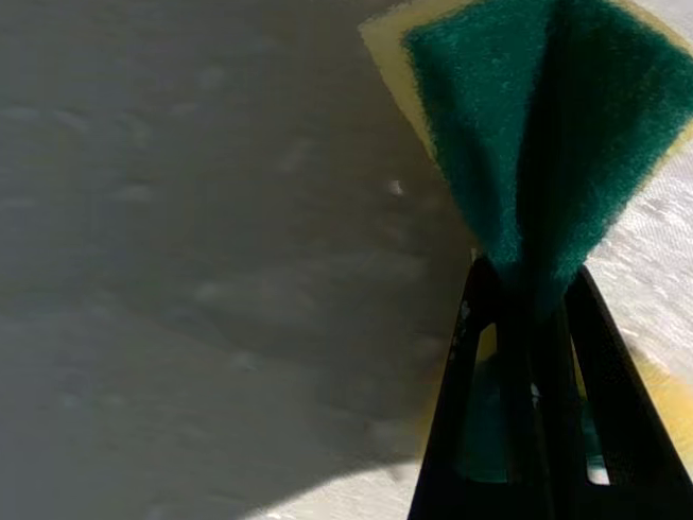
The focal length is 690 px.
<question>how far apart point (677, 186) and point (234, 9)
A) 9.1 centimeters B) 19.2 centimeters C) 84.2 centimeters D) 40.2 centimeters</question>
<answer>A)</answer>
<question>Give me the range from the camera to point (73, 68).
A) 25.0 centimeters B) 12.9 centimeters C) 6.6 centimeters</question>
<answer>B)</answer>
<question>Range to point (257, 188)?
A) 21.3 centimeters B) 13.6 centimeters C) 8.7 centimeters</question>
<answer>B)</answer>
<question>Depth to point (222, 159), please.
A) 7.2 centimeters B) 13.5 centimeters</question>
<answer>B)</answer>
